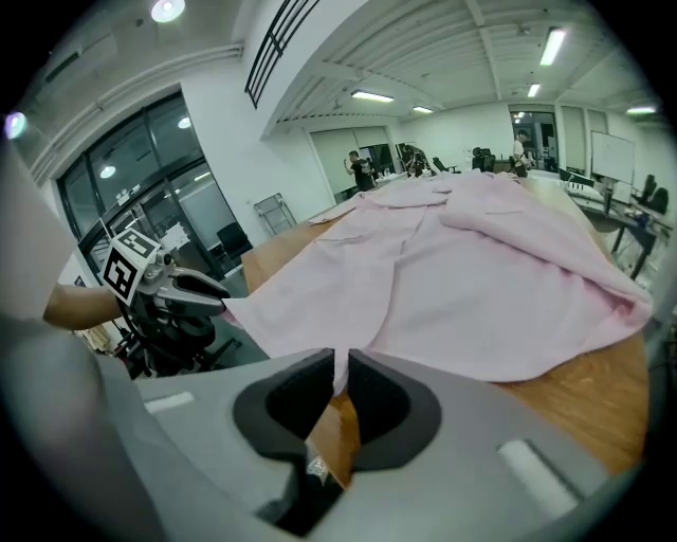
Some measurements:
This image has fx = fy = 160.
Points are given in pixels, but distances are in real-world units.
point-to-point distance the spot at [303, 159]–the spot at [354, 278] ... 422.7 cm
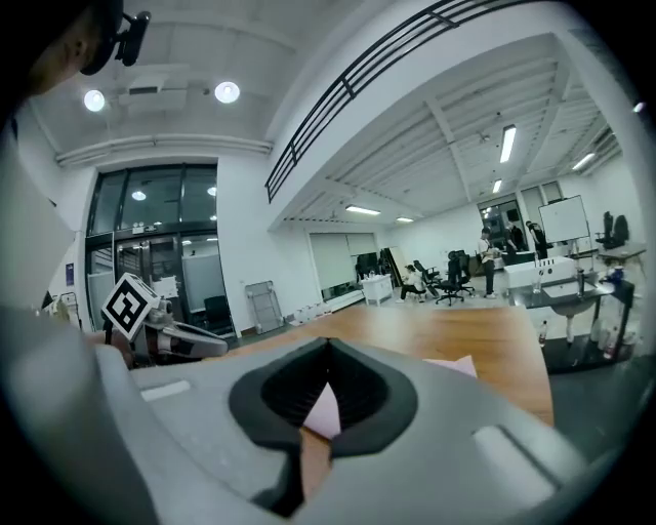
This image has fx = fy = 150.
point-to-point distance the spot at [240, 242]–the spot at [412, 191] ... 445.9 cm
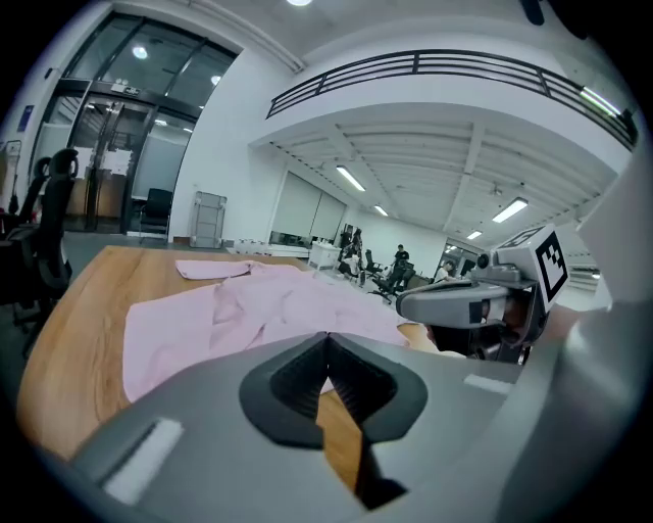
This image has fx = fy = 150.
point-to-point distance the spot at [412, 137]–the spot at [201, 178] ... 372.1 cm
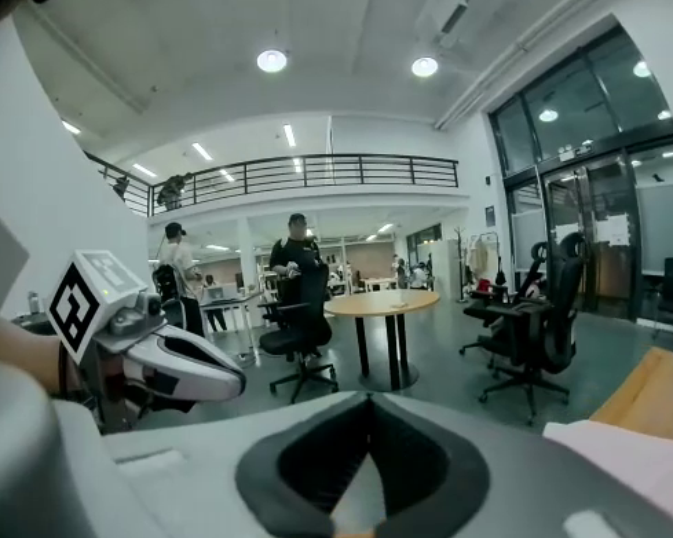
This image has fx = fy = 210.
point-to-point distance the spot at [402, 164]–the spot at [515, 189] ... 267.0 cm
